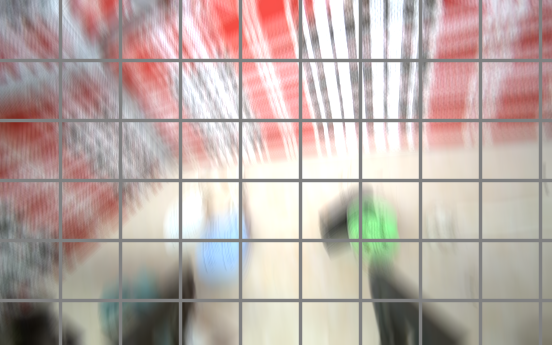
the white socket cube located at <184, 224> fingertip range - 0.441 m
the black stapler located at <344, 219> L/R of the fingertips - right
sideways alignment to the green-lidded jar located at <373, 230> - right by 0.140 m
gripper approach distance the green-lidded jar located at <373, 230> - 0.151 m
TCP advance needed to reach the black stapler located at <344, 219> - 0.188 m
